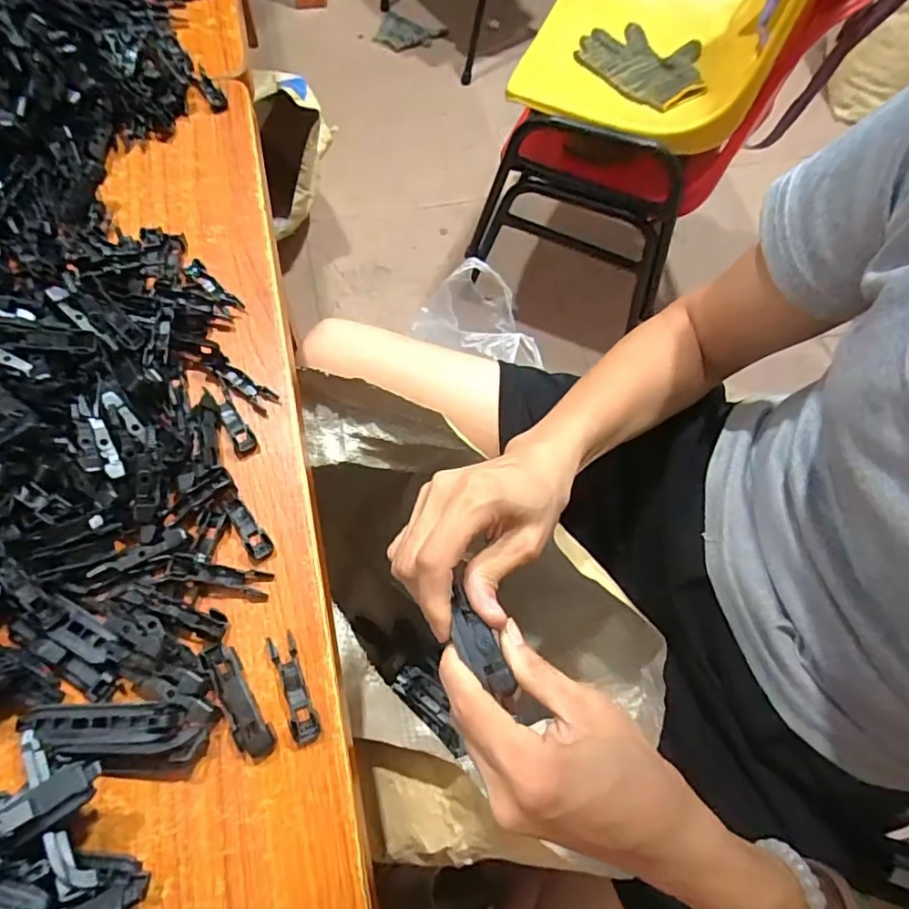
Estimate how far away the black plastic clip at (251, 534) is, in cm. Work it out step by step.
Opposite edges: (229, 500), (266, 560)
Actual span ≈ 4.1 cm
Span in the image = sqrt((266 - 229)^2 + (560 - 500)^2) = 70 px
Focal length ≈ 550 px
Distance from the camera = focal length * actual span / span in the image = 550 * 4.1 / 70 = 32.2 cm
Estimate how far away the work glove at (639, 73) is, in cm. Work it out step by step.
Opposite edges: (573, 53), (704, 89)
Actual span ≈ 21.0 cm
Span in the image = sqrt((704 - 573)^2 + (89 - 53)^2) = 136 px
Distance from the camera = focal length * actual span / span in the image = 550 * 21.0 / 136 = 84.9 cm
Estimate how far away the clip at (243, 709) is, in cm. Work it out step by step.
Opposite edges: (211, 646), (263, 759)
Actual span ≈ 6.5 cm
Span in the image = sqrt((263 - 211)^2 + (759 - 646)^2) = 124 px
Distance from the camera = focal length * actual span / span in the image = 550 * 6.5 / 124 = 28.8 cm
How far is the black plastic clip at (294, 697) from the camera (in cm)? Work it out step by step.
Opposite edges: (271, 639), (301, 748)
Actual span ≈ 6.0 cm
Span in the image = sqrt((301 - 271)^2 + (748 - 639)^2) = 113 px
Distance from the camera = focal length * actual span / span in the image = 550 * 6.0 / 113 = 29.2 cm
